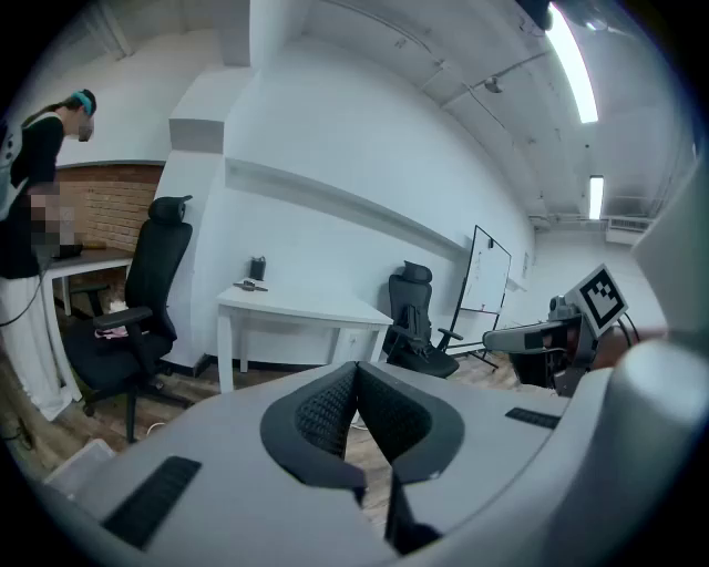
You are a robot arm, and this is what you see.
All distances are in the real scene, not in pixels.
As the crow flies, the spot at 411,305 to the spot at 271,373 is 1.43 m.
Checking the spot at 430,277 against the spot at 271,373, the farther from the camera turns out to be the spot at 430,277.
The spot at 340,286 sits 1.46 m from the camera.
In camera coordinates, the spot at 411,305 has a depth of 1.49 m.
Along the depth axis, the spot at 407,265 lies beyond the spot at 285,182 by 0.39 m.
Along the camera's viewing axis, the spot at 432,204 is 1.52 m out.
